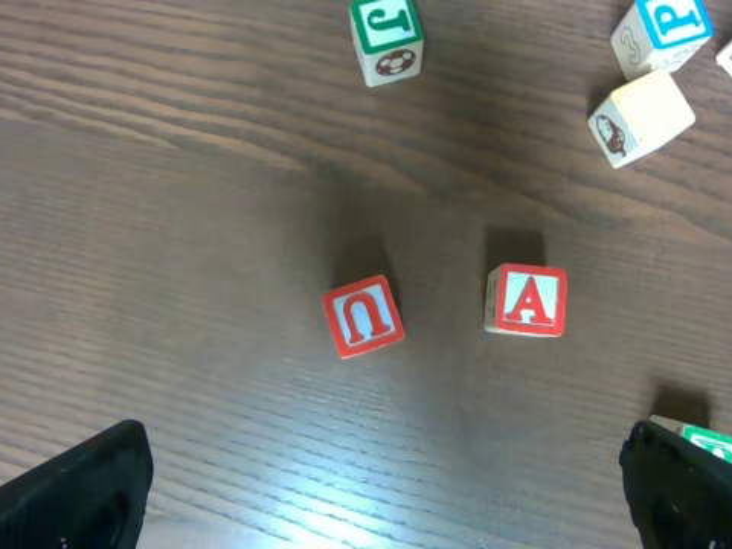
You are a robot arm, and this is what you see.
If motion from the block @ (359, 304)'s position to the blue-lettered cube @ (664, 29)'s position continued one more equal step, would it end up to the left or right of the blue-lettered cube @ (664, 29)?
a. left
b. right

b.

From the camera's view, the space between the blue-lettered cube @ (664, 29) and the block @ (359, 304) lies on which side of the blue-lettered cube @ (664, 29), left or right?
a. left
b. right

a.

If pixels are streamed from the bottom row upward, does the block @ (359, 304) arrive before the blue-lettered cube @ (664, 29)?
a. yes
b. no

a.

